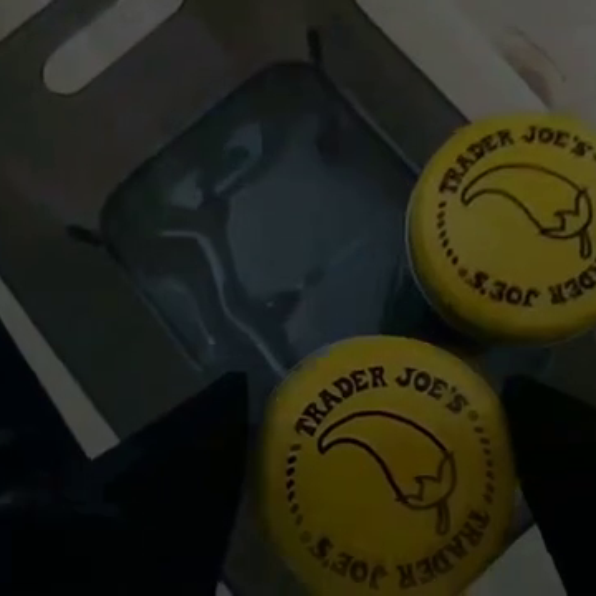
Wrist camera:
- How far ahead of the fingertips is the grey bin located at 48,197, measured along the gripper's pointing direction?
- ~14.3 cm.
